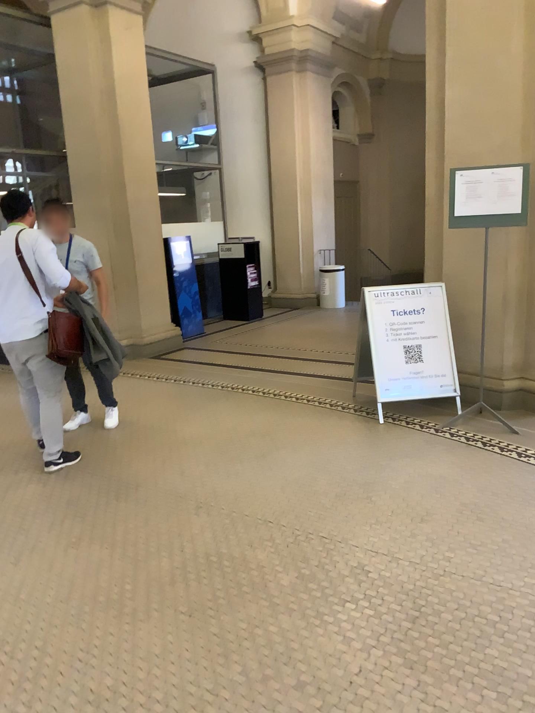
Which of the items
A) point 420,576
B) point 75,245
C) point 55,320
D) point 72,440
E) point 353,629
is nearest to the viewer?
point 353,629

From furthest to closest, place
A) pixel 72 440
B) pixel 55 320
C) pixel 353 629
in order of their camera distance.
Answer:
pixel 72 440 > pixel 55 320 > pixel 353 629

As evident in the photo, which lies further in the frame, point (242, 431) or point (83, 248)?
point (242, 431)

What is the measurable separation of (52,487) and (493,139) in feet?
12.7

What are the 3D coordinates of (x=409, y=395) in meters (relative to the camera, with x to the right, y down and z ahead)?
(1.07, 0.31, 4.51)

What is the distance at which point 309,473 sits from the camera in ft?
12.0

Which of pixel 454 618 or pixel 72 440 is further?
pixel 72 440

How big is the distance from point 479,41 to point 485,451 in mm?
2876

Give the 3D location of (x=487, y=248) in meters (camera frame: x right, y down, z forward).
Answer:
(1.68, -0.82, 4.55)

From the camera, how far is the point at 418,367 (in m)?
4.61

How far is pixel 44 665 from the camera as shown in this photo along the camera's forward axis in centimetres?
216

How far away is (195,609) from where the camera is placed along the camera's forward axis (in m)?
2.43

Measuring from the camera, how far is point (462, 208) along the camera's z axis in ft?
13.3

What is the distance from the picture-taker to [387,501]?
3.25 meters

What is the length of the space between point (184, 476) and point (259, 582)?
49.1 inches

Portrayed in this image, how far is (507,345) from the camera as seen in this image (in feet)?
14.5

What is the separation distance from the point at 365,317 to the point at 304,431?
1.10m

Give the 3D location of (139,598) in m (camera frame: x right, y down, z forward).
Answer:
(-0.55, 1.04, 2.52)

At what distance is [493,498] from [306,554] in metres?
1.13

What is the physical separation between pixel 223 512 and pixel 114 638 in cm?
103

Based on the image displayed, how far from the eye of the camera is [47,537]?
3072mm

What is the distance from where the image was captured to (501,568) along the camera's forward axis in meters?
2.58
